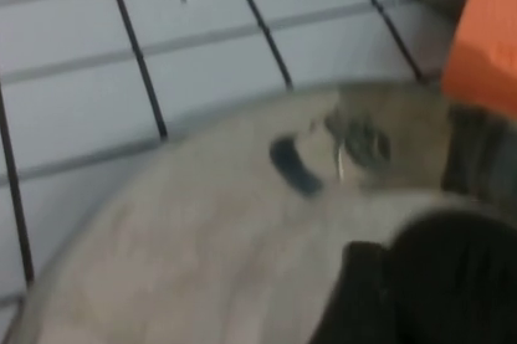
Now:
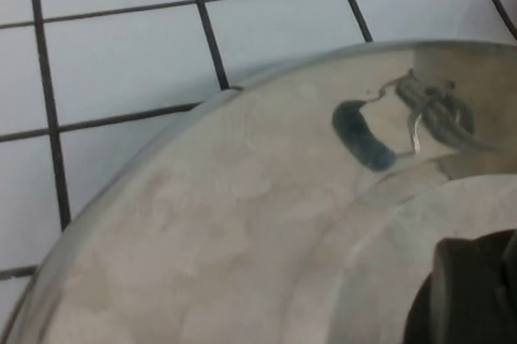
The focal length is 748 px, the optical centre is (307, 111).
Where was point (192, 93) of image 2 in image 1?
[136, 139]
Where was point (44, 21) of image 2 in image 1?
[1, 84]
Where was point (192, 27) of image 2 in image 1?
[133, 82]
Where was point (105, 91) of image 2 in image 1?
[57, 141]
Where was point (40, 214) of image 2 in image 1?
[6, 253]
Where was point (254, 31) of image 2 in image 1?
[186, 78]
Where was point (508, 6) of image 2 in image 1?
[409, 41]
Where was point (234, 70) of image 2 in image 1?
[170, 114]
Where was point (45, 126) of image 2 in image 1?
[6, 176]
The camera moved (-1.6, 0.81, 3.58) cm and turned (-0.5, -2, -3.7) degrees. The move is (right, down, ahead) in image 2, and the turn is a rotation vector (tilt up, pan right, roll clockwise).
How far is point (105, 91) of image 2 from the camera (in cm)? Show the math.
In image 1: (57, 141)
Lens distortion: small
Without the rotation = (57, 141) rotated by (0.5, 2, 3.7) degrees = (85, 119)
Shift in y = 119 - 91 = 28 px
Pixels from centre = 119 - 111 = 8 px
Depth = (focal length * move down - pixels from centre * move ahead) / shift = (748 * 0.81 - 8 * 3.58) / 28 = (605.88 - 28.64) / 28 = 577.24 / 28 = 20.6 cm
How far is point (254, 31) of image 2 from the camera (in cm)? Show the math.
In image 1: (186, 78)
Lens distortion: small
Without the rotation = (186, 78) rotated by (0.5, 2, 3.7) degrees = (215, 65)
Shift in x = 215 - 254 = -39 px
Pixels from centre = 215 - 307 = -92 px
Depth = (focal length * move right - pixels from centre * move ahead) / shift = (748 * (-1.6) - (-92) * 3.58) / (-39) = (-1196.8 - (-329.36)) / (-39) = -867.44 / (-39) = 22.2 cm
